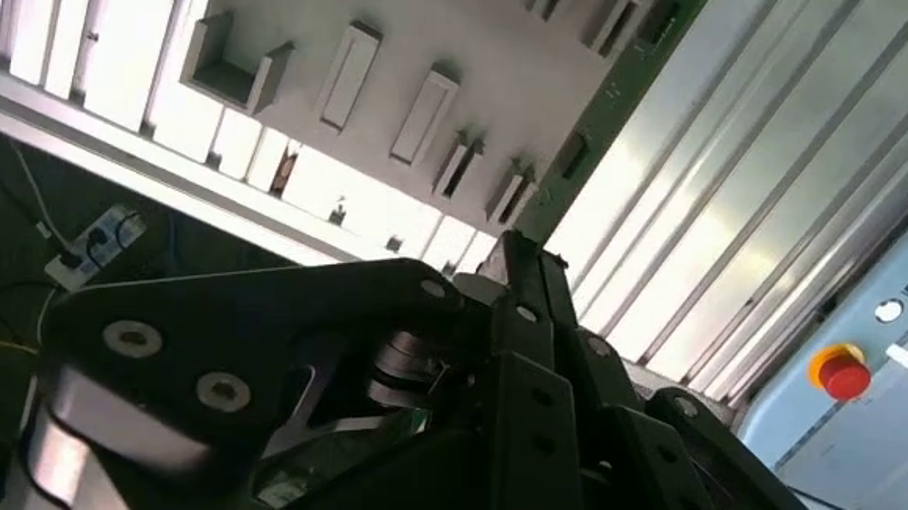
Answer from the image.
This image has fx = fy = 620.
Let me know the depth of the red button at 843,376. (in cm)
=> 40.0 centimetres or so.
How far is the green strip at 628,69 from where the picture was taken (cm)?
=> Depth: 17.5 centimetres.
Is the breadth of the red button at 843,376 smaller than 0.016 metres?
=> No.
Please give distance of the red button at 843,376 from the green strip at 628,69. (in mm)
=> Around 316 millimetres, point to point.
